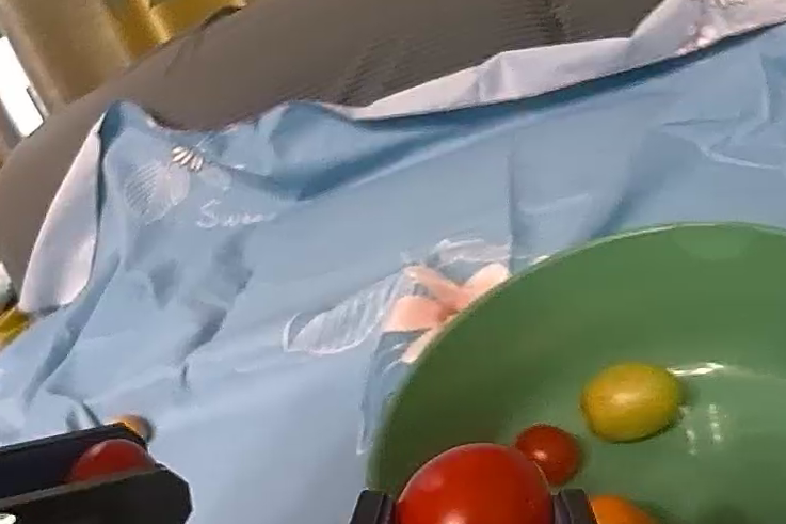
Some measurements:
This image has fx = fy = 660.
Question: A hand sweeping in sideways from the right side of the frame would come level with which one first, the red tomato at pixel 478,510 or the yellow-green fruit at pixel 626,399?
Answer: The yellow-green fruit

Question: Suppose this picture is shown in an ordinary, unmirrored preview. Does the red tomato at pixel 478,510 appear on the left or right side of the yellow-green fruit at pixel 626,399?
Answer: Left

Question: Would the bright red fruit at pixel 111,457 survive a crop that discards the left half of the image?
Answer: No

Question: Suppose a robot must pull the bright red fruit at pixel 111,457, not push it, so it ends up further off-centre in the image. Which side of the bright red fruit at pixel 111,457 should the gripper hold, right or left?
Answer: Left

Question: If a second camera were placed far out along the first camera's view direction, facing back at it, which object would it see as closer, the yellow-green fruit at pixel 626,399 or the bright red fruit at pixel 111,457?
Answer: The yellow-green fruit

